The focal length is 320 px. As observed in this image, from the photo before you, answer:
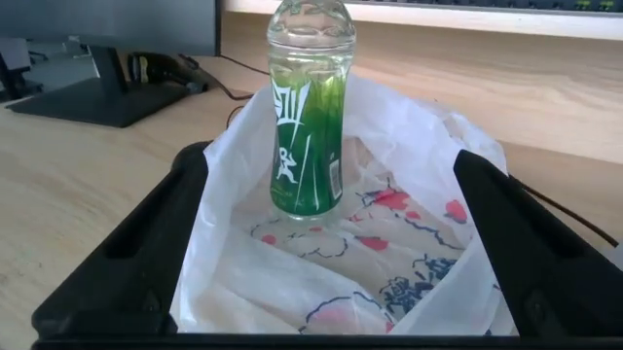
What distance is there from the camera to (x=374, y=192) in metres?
0.36

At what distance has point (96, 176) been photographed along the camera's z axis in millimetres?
388

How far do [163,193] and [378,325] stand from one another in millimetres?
177

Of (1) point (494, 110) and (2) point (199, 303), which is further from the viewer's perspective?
(1) point (494, 110)

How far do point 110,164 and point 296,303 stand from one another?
0.33 m

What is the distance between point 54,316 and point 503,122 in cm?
55.5

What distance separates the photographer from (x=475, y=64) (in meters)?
0.47

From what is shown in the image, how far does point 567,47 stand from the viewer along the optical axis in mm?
411

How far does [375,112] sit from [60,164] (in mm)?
406

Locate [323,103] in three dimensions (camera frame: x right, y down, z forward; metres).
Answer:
(0.010, -0.056, 0.249)

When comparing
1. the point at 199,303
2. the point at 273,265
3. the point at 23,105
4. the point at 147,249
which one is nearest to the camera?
the point at 147,249

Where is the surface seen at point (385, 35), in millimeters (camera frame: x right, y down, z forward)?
(116, -216, 493)

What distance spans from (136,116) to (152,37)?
0.13m

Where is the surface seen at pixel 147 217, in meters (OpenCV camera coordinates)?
(-0.045, 0.012, 0.087)

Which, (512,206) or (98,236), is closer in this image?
(512,206)

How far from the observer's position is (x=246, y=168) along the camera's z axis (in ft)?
0.99

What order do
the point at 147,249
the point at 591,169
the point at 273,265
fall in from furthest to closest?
1. the point at 591,169
2. the point at 273,265
3. the point at 147,249

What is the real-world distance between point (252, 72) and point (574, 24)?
1.663ft

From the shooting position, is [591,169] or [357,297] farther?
[591,169]

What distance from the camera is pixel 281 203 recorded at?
0.993 ft

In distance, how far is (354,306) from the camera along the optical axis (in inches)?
8.93

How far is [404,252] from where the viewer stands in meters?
0.29

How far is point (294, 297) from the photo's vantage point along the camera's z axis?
0.23 m
